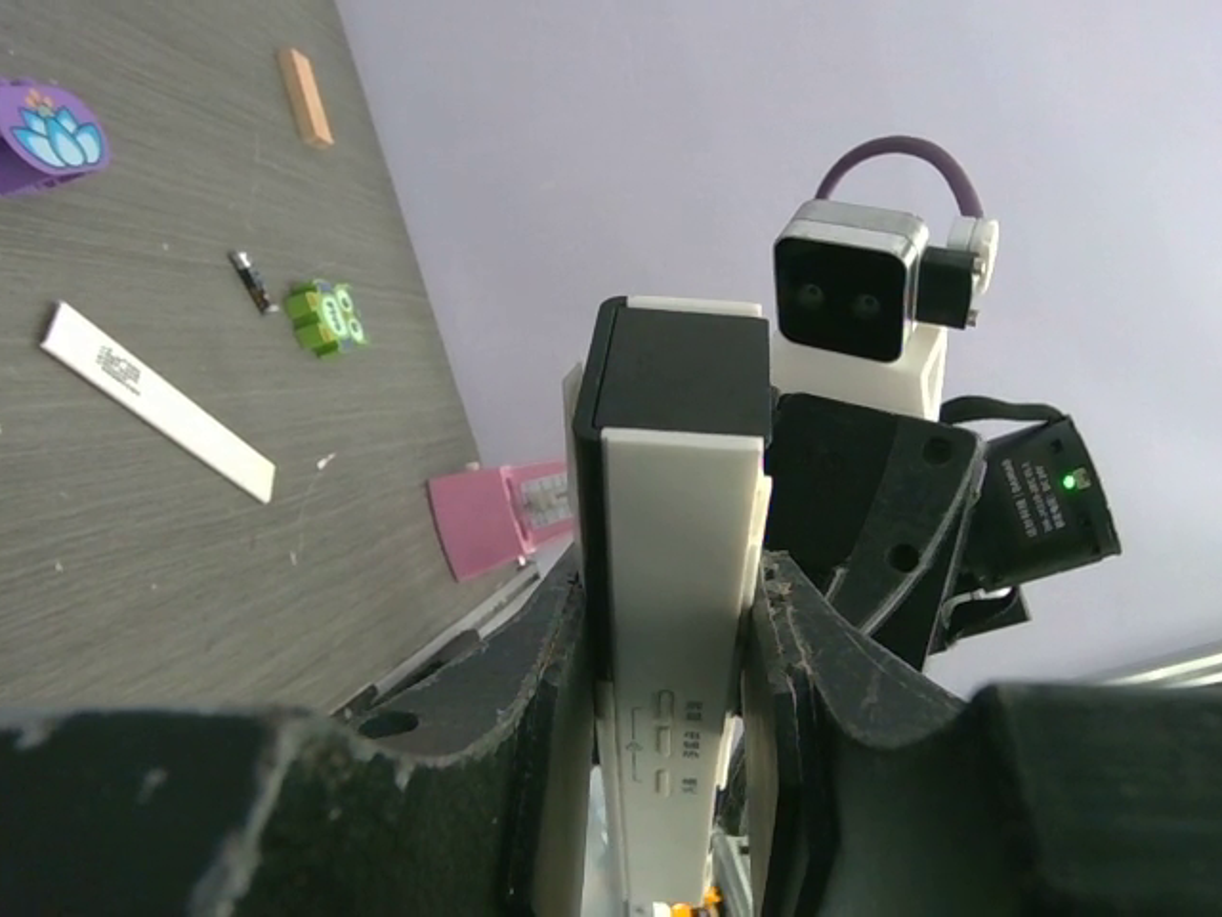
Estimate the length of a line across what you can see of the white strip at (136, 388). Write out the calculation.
Actual size ≈ 15.0 cm
Endpoints: (52, 325), (272, 490)
Size in the image = √((272 - 52)² + (490 - 325)²) = 275 px
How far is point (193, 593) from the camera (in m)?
0.419
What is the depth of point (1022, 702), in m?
0.035
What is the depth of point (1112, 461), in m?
0.842
